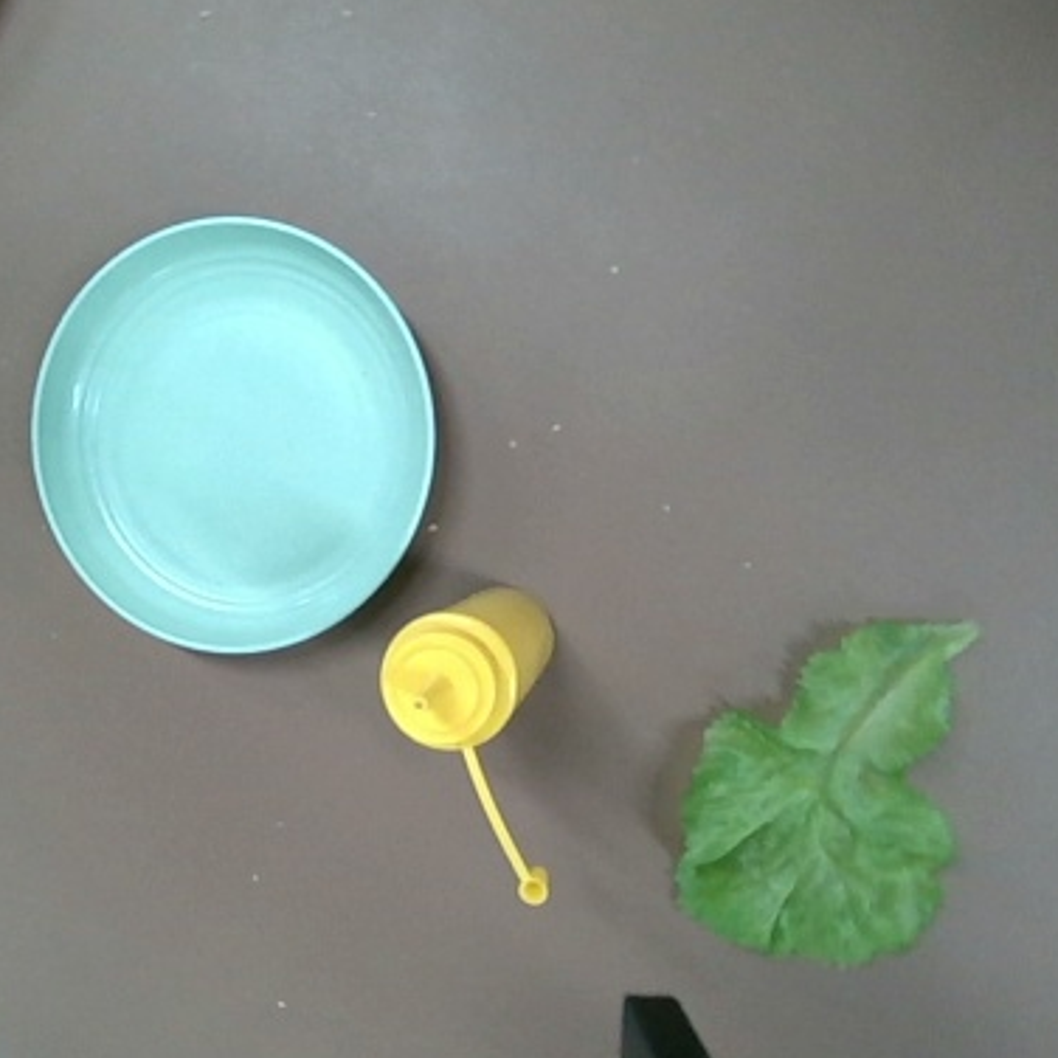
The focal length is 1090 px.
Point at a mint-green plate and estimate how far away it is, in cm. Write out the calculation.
Location: (237, 400)
Endpoints: (234, 218), (234, 651)
Size in pixels = 651 - 218 = 433 px
True size ~ 19.7 cm
Depth = focal length * true size / size in pixels = 1090 * 19.7 / 433 = 49.6 cm
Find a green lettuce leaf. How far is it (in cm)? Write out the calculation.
Location: (817, 856)
Endpoints: (806, 955), (838, 644)
Size in pixels = sqrt((838 - 806)**2 + (955 - 644)**2) = 313 px
True size ~ 14.1 cm
Depth = focal length * true size / size in pixels = 1090 * 14.1 / 313 = 49.1 cm
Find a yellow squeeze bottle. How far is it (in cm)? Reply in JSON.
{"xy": [462, 668], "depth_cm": 35.7}
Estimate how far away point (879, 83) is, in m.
0.441
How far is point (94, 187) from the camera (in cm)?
53.0
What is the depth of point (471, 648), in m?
0.359
